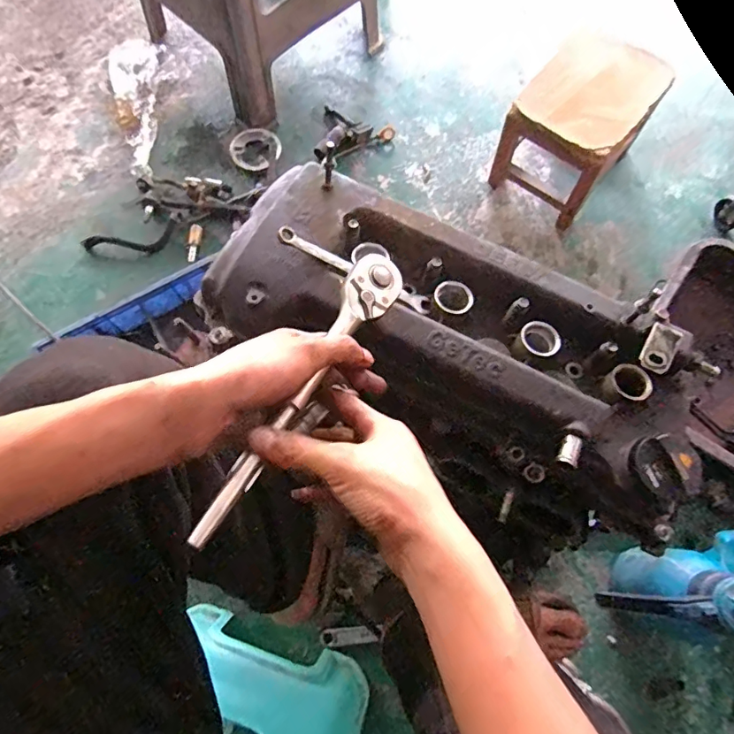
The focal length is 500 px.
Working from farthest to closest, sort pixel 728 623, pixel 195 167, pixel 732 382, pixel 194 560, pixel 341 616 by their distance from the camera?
pixel 195 167 → pixel 732 382 → pixel 341 616 → pixel 728 623 → pixel 194 560

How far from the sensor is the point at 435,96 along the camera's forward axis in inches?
51.98

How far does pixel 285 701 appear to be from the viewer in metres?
0.694

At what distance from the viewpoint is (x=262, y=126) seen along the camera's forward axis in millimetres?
1274

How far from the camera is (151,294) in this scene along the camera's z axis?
1.035 m

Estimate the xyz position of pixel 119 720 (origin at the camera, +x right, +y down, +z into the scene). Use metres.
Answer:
(-0.191, 0.273, 0.383)

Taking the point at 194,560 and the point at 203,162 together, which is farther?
the point at 203,162

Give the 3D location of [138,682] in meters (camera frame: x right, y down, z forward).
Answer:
(-0.184, 0.254, 0.399)

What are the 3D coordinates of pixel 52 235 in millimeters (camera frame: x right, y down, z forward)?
(-750, -313, 1181)

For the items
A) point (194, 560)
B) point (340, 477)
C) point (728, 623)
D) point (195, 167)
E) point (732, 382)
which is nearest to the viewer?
point (340, 477)

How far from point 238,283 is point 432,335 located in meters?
0.186

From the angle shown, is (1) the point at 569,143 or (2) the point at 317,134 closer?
(1) the point at 569,143

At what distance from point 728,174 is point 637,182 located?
0.768ft

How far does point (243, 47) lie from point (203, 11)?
0.116 metres

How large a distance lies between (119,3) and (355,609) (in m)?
1.720

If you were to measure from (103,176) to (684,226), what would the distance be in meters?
1.426

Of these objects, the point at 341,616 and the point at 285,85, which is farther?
the point at 285,85

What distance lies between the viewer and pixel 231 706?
2.013 feet

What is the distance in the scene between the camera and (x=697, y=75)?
1.393 m

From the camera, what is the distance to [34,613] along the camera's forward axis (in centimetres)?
37.9

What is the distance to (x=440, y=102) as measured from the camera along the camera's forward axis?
1316 mm

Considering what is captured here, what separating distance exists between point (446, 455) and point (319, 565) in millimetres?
269

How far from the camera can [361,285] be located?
374mm
